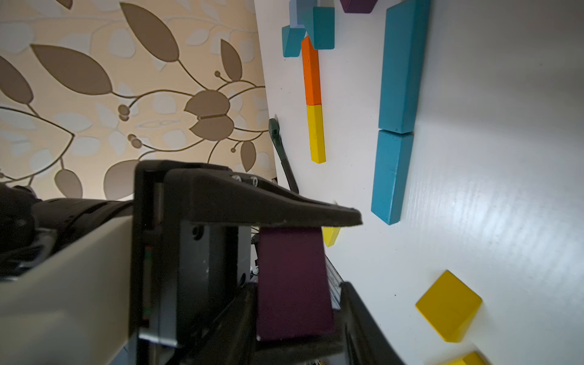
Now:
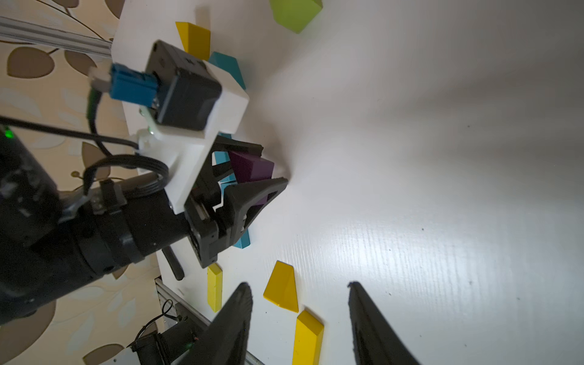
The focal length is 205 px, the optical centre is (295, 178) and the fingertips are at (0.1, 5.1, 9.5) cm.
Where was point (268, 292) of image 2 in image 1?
[423, 306]
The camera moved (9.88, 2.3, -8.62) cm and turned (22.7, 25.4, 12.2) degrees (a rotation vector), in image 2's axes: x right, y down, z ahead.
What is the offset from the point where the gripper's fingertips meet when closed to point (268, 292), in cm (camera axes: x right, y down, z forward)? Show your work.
In image 1: (423, 306)
Lens distortion: small
With the camera's turn undone = (423, 306) rotated by (-22.7, -25.4, -12.2) degrees = (375, 382)
Shift in x = 375 - 268 = 107 px
Pixels from centre = 375 - 295 = 80 px
Depth = (focal length * move right - pixels from centre * move ahead) / shift = (205 * 9.88 - 80 * (-8.62)) / 107 = (2025.4 - (-689.6)) / 107 = 2715 / 107 = 25.4 cm
Right of the camera ~ -3.5 cm
Down from the camera ~ 13.2 cm
From the fingertips = (right, down, depth) - fingertips = (-3.5, 13.2, 25.4) - (0.1, 5.1, 9.5) = (-3.6, 8.1, 15.9) cm
Would closing now pinch that exact spot? no
